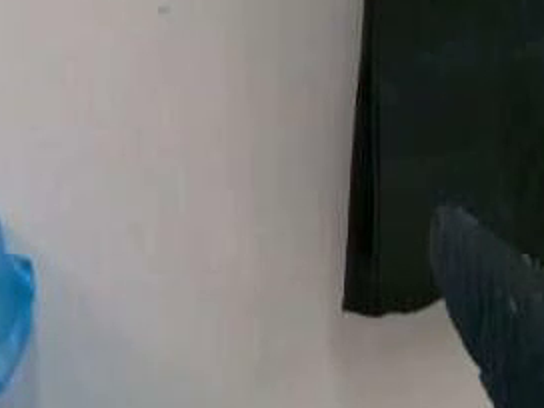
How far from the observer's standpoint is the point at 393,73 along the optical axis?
0.440 m

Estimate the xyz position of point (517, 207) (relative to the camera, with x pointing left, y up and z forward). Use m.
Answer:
(-0.164, -0.002, 0.502)

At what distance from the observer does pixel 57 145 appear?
493mm

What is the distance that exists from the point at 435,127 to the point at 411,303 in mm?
102

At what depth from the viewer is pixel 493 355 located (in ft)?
0.379

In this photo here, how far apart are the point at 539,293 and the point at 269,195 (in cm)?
43.5

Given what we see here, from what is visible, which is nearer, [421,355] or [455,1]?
[455,1]

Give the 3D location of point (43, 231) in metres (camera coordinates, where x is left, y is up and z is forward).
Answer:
(0.188, -0.016, 0.508)

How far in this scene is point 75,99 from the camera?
488mm

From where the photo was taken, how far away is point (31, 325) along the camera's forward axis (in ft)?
1.706

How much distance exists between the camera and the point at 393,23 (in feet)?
1.421

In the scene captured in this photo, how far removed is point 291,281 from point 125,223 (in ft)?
0.475

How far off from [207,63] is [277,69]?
54 millimetres

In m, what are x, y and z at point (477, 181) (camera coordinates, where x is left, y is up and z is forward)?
(-0.134, 0.011, 0.484)

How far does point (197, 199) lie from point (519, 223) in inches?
9.12

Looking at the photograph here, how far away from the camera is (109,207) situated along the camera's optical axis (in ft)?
1.689

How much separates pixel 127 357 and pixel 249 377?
0.354 ft

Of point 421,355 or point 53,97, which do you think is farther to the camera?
point 421,355

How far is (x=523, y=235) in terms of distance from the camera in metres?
0.512

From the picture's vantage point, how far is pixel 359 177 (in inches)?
18.19
